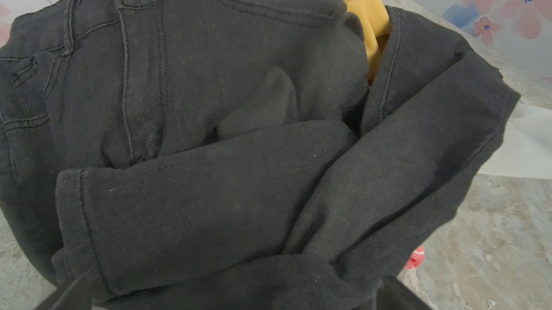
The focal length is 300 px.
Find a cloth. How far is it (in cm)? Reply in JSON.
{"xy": [198, 176], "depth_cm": 17.6}
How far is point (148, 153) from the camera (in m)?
0.192
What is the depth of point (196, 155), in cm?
17.6
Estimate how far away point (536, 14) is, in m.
0.501
